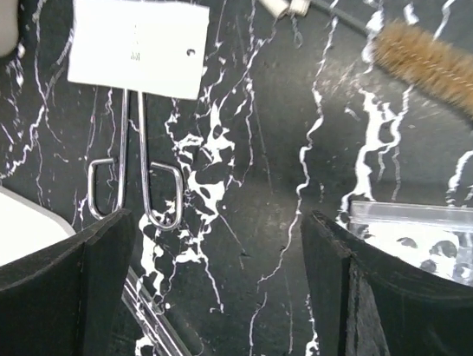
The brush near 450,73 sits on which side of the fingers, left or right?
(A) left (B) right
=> B
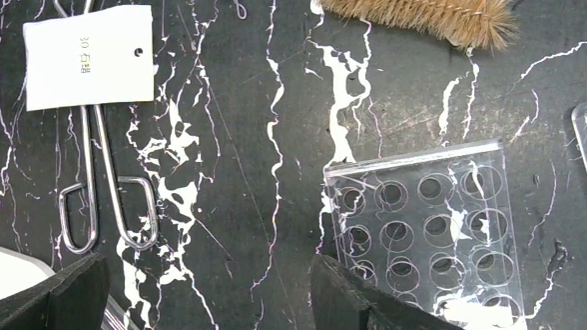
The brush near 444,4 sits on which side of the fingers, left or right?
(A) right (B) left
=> A
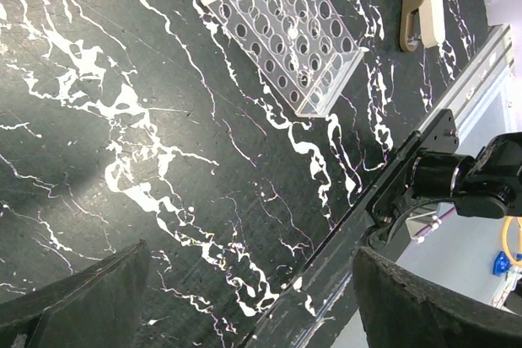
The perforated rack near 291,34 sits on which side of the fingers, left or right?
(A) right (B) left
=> A
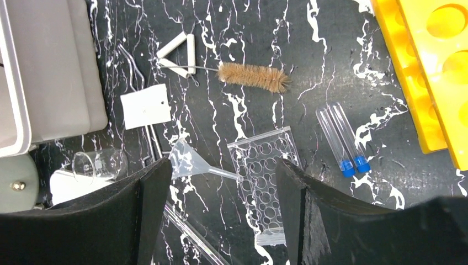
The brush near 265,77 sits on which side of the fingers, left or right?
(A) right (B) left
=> A
